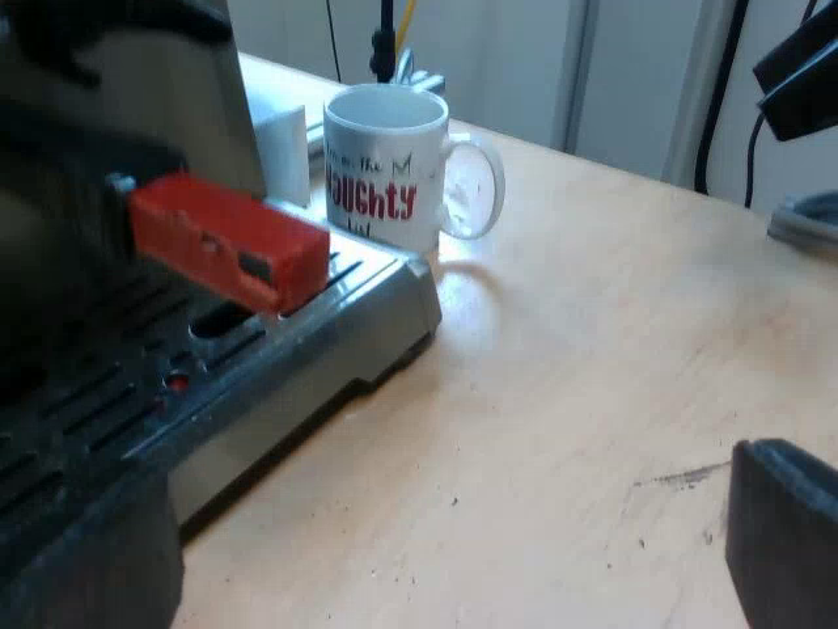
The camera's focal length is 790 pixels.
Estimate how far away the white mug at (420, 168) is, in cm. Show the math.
True size ~ 11.3 cm
Edges: (326, 168), (502, 168)
Size in pixels = 502 - 326 = 176 px
Distance from the camera = focal length * true size / size in pixels = 790 * 11.3 / 176 = 50.7 cm
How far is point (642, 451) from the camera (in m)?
0.403
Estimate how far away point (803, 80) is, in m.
0.388
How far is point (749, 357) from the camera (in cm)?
47.4
